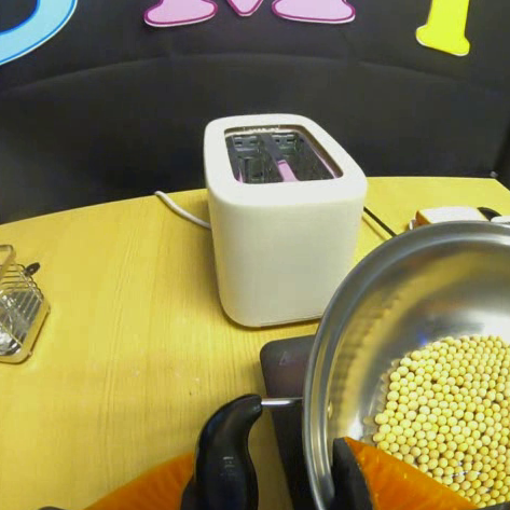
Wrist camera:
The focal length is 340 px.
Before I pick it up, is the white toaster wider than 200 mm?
no

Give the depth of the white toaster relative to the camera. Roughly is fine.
The camera is 288 mm from the white toaster.

